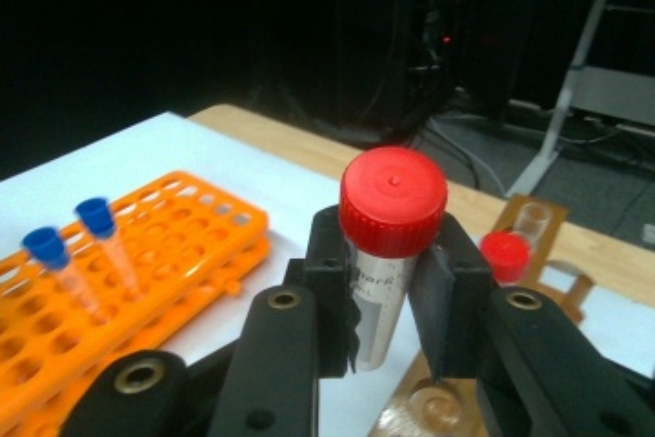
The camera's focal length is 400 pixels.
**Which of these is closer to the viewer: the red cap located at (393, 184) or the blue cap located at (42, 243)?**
The red cap

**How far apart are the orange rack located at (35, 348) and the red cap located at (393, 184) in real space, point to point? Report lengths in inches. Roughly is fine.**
10 in

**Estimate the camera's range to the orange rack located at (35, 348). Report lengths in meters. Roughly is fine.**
0.22 m

